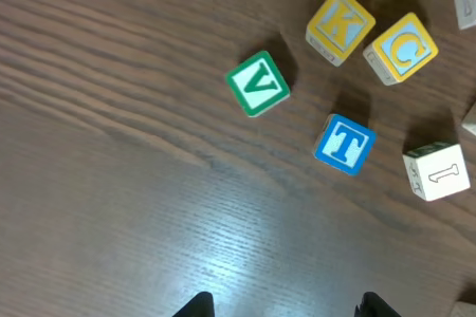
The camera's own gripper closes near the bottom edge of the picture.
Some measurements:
Of the yellow cube at pixel (403, 49) and the blue-framed cube at pixel (347, 138), the one the claw is nearest to is the blue-framed cube.
